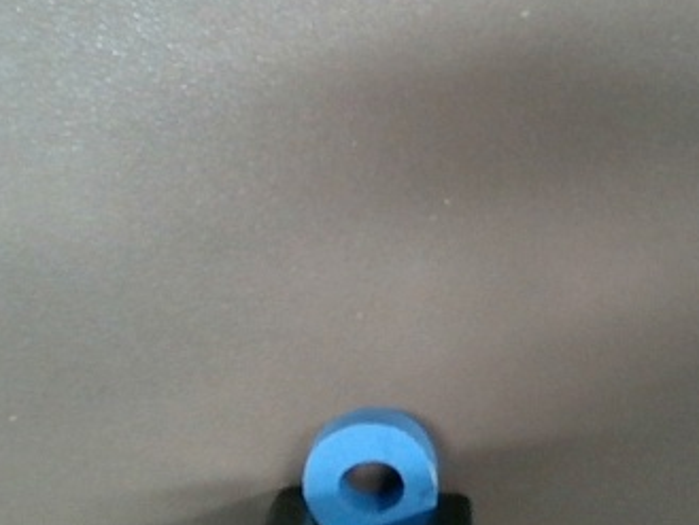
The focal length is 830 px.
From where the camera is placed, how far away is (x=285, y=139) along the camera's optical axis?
14.1cm

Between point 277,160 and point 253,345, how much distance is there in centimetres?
3.4

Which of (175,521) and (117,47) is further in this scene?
(175,521)

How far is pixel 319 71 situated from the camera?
13.7 centimetres

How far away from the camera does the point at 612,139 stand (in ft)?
0.441

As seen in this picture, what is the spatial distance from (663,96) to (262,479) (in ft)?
0.326

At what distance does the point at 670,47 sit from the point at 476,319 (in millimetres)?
56

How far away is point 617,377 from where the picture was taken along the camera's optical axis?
14.4 cm

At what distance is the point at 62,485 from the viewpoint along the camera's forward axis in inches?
6.34

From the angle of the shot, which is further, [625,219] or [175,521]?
[175,521]

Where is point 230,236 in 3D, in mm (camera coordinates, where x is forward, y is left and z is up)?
(146, 20, 5)

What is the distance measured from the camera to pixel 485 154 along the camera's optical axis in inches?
5.41

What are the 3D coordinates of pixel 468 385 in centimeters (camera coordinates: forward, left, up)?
(14.8, -2.2, -2.2)

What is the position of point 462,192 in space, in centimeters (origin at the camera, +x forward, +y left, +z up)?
(14.0, -1.9, 1.2)

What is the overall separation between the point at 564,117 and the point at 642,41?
0.018 meters

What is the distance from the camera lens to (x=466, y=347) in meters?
0.146

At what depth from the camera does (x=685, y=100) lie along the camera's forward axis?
13.2cm

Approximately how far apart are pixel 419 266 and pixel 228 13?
5.3 cm

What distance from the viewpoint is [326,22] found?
13.5 centimetres

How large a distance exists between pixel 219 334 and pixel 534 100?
69 millimetres

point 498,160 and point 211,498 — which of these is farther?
point 211,498
